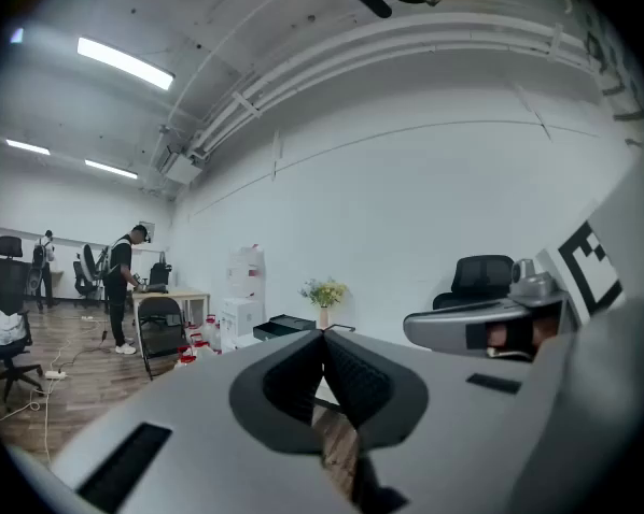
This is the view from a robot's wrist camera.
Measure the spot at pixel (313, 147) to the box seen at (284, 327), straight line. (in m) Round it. 1.48 meters.
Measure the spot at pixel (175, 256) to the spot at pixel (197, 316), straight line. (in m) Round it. 1.99 meters.
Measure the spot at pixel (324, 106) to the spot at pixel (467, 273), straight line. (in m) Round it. 1.89 meters.
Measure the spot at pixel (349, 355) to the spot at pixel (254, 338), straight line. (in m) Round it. 0.88 meters.
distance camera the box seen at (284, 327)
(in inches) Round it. 33 inches.
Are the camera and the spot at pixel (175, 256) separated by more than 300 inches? No.
